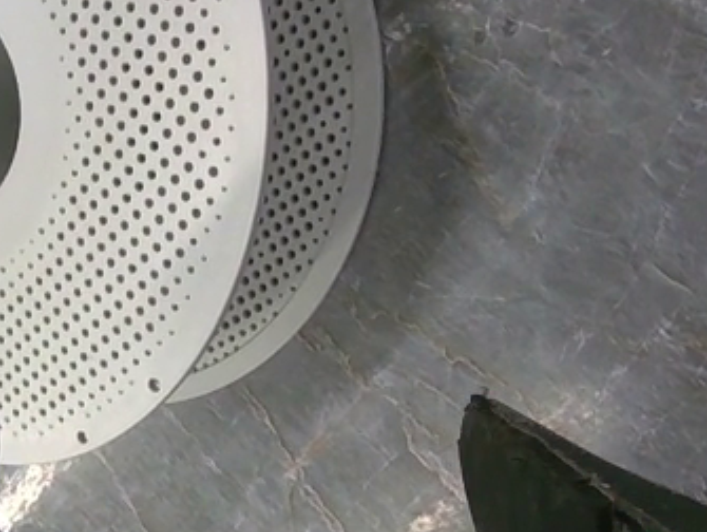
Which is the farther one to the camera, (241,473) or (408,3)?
(241,473)

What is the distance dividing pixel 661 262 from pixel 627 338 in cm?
2.0

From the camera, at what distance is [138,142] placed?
185mm

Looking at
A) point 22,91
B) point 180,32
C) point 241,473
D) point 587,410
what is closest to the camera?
point 180,32

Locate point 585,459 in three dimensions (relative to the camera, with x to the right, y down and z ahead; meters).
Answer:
(0.032, 0.027, 0.117)

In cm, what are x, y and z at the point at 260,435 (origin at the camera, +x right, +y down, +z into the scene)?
(-3.0, 5.5, 26.2)

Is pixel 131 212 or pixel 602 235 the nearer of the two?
pixel 131 212

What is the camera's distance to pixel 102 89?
18.8 cm

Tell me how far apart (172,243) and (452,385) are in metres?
0.093

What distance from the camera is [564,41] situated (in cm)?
21.2

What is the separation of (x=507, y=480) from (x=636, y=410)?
10.0 cm

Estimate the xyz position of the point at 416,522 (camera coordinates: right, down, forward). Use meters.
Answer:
(0.018, 0.076, 0.245)

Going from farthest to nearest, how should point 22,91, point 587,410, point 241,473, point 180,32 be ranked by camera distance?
point 241,473
point 587,410
point 22,91
point 180,32

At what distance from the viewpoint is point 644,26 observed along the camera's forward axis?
0.674ft

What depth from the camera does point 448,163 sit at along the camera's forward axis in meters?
0.227

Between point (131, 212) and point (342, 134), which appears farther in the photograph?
point (342, 134)

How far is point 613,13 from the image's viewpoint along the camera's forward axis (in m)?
0.208

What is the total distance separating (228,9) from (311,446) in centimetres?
13.8

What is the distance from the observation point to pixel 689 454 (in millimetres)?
214

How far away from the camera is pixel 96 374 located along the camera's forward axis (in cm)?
20.2

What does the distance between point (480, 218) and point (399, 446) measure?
70mm

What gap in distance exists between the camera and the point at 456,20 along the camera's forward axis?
8.72 inches

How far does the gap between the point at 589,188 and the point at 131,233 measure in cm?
11.3
